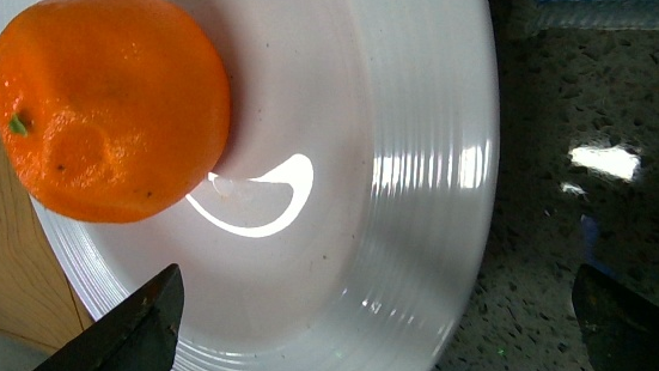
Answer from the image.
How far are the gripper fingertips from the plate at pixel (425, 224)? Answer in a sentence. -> The separation between the fingertips and the plate measures 1.7 cm.
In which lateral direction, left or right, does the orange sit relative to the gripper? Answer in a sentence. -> Measured against the claw, the orange lies left.
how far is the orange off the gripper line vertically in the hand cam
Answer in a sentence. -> To line the gripper up with the orange in its own frame, it must move 2.1 cm up.
